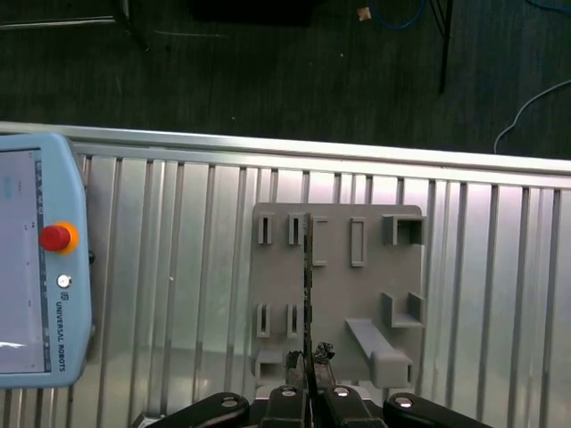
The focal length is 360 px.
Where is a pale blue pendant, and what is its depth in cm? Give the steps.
Location: (36, 293)
Opposite edges: (45, 133), (45, 388)
Size in pixels = 388 - 133 = 255 px
Actual size ~ 29.2 cm
Depth = focal length * actual size / size in pixels = 360 * 29.2 / 255 = 41.2 cm
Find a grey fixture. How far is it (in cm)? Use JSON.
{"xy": [335, 293], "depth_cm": 43.5}
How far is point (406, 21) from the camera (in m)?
1.252
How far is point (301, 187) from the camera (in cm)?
44.2
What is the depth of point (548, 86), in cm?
125.7
